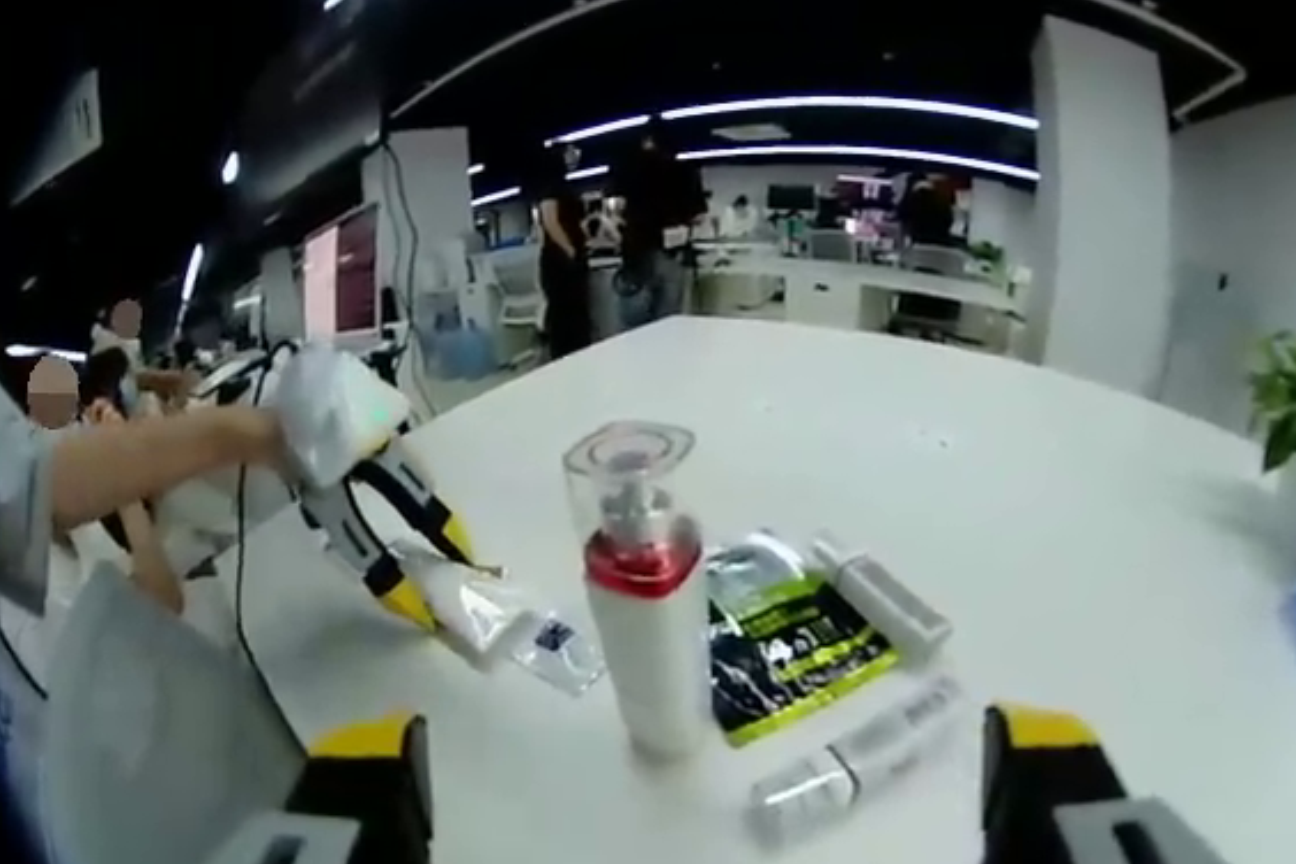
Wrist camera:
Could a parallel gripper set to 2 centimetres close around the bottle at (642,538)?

no

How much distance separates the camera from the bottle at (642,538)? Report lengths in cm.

~16 centimetres

